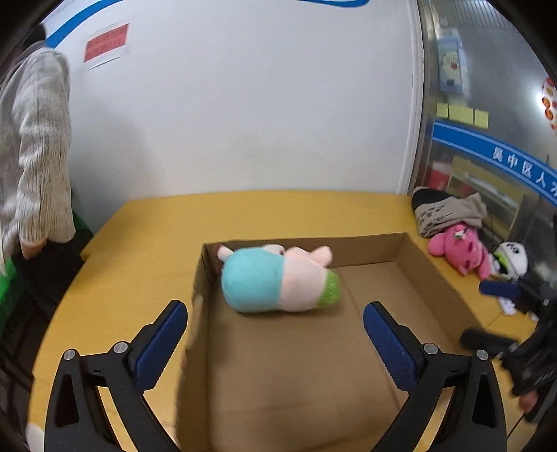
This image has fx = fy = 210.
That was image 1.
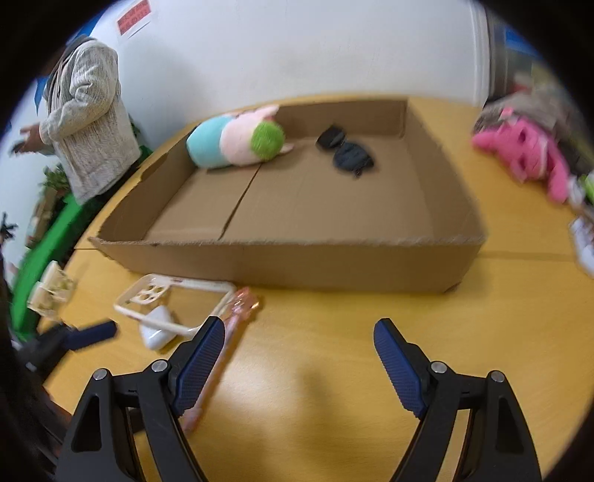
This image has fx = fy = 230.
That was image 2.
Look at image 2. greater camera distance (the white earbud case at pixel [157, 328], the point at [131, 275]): the point at [131, 275]
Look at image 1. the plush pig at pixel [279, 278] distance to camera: 30 centimetres
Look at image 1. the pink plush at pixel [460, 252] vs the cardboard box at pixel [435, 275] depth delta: 9 centimetres
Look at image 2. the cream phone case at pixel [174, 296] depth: 23 centimetres
